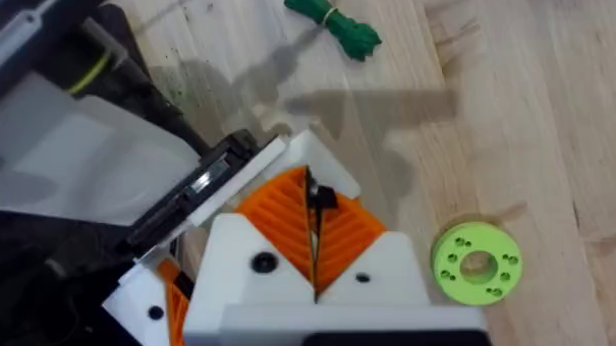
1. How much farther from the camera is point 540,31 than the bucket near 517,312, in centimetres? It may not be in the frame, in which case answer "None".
None
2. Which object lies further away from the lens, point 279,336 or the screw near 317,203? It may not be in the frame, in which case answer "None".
The screw near 317,203.
